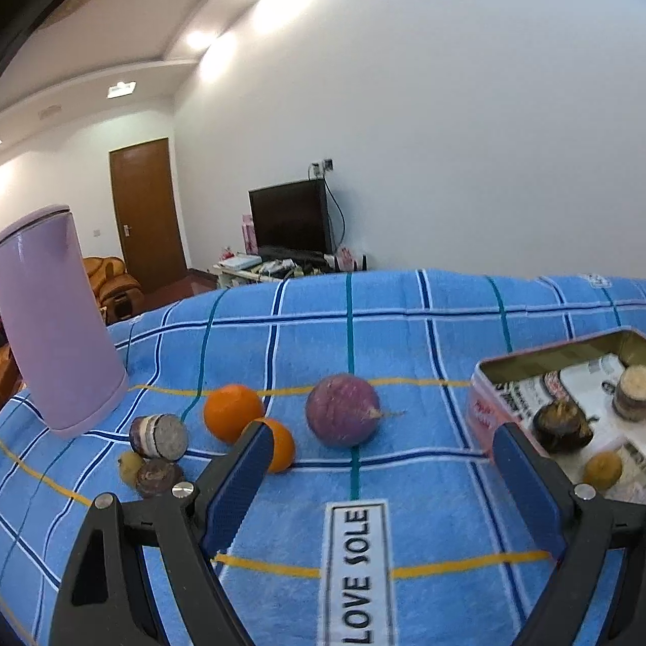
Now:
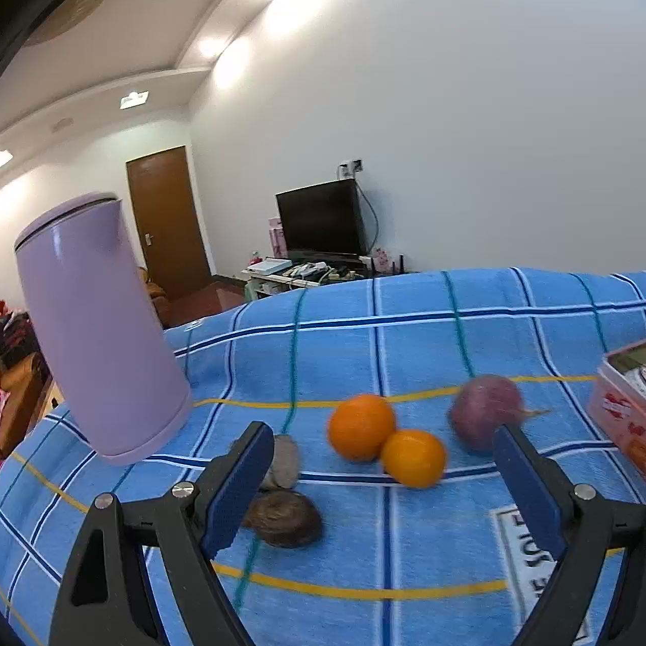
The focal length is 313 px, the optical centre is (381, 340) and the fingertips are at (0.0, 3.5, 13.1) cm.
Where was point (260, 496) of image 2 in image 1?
[145, 461]
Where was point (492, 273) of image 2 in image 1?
[394, 275]
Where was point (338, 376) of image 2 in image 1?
[237, 369]
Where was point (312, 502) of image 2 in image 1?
[182, 473]
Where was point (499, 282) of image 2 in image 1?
[399, 284]
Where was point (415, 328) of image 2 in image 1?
[309, 327]
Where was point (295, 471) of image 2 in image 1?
[180, 446]
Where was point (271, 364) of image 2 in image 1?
[187, 356]
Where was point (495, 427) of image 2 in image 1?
[334, 424]
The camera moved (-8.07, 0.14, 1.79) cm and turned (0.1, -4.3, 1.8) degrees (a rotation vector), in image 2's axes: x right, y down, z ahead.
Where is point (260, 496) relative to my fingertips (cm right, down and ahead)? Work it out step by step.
In image 1: (145, 461)
Lens distortion: too large to triangulate
Depth by eye ≈ 15.7 cm
Right of the camera ≈ -7.1 cm
Down from the camera ≈ 9.1 cm
Offset = (right, down, depth) - fingertips = (-7.1, 9.1, 15.7) - (0.0, 3.5, 13.1) = (-7.1, 5.6, 2.6) cm
Between the fingers? no
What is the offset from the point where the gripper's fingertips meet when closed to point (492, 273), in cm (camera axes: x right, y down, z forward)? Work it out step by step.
In image 1: (394, 275)
Lens distortion: too large to triangulate
Depth by eye ≈ 31.3 cm
Right of the camera ≈ 11.8 cm
Down from the camera ≈ -7.2 cm
Offset = (right, down, depth) - fingertips = (11.8, -7.2, 31.3) - (0.0, 3.5, 13.1) = (11.8, -10.7, 18.2) cm
Between the fingers? no
